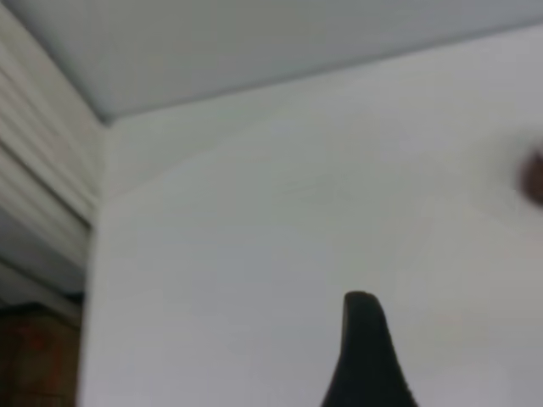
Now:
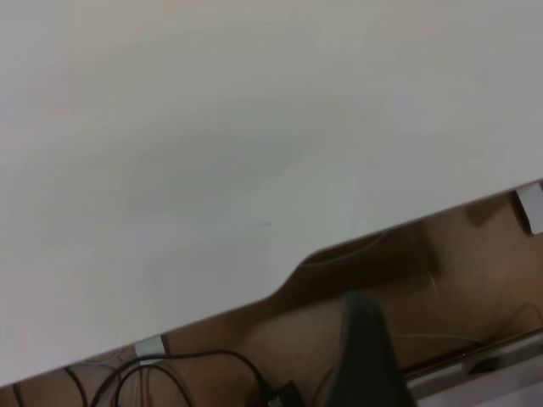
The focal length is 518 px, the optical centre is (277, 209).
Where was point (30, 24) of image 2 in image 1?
[275, 250]
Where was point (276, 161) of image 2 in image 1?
[445, 378]
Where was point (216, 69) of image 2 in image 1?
[402, 297]
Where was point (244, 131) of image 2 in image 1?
[421, 349]
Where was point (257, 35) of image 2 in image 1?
[435, 274]
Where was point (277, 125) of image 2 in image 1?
[447, 348]
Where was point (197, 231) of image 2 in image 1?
out of view
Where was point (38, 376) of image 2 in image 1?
out of view
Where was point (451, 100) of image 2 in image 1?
out of view
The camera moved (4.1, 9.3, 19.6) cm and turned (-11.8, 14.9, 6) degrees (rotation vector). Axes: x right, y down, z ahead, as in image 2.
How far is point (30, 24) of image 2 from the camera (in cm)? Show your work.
Match in image 1: (275, 250)
Lens distortion: small
With the camera's turn undone = (275, 250) rotated by (11.8, -14.9, -6) degrees = (135, 149)
Disparity in y = 149 - 24 = 125 px
Pixels from centre = 149 - 209 = -60 px
Depth = (focal length * move down - pixels from centre * move ahead) / disparity = (518 * 9.3 - (-60) * 19.6) / 125 = (4817.4 - (-1176)) / 125 = 5993.4 / 125 = 47.9 cm
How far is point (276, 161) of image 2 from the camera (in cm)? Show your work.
Match in image 1: (445, 378)
Lens distortion: small
With the camera's turn undone = (445, 378) rotated by (11.8, -14.9, -6) degrees = (311, 250)
Disparity in y = 250 - 161 = 89 px
Pixels from centre = 250 - 209 = 41 px
Depth = (focal length * move down - pixels from centre * move ahead) / disparity = (518 * 9.3 - 41 * 19.6) / 89 = (4817.4 - 803.6) / 89 = 4013.8 / 89 = 45.1 cm
